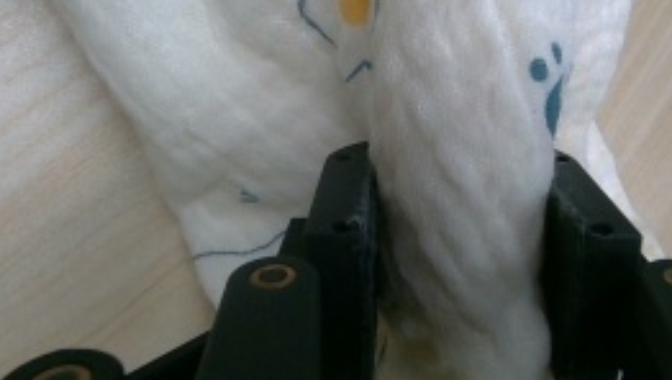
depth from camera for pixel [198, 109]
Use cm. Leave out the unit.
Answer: 9.8
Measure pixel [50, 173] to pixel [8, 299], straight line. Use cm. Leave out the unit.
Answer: 2.4
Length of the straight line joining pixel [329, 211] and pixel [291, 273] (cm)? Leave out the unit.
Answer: 1.1
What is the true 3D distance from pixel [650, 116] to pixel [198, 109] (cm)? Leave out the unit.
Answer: 14.2
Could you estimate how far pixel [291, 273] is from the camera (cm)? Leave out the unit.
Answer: 7.1
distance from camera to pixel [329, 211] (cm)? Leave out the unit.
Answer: 7.8
